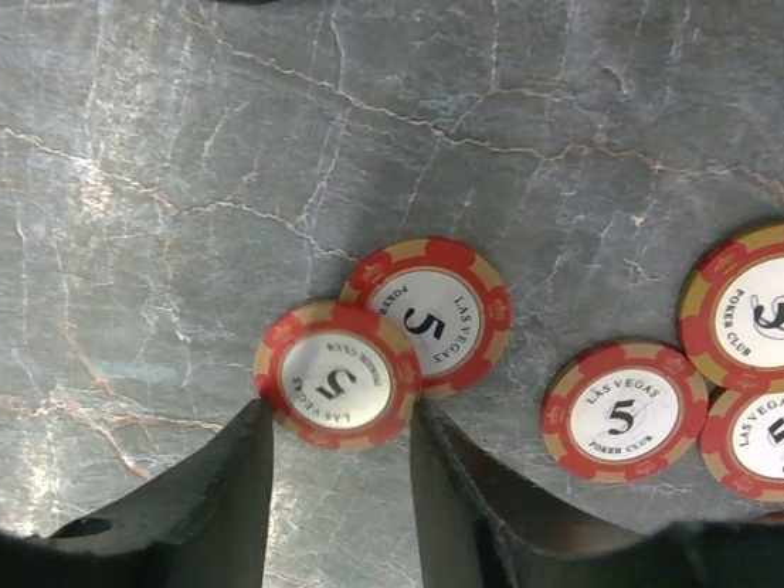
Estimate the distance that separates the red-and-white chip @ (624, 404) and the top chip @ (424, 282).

5.9 centimetres

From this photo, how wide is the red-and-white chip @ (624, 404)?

4.0 centimetres

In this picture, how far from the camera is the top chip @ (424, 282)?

13.6 centimetres

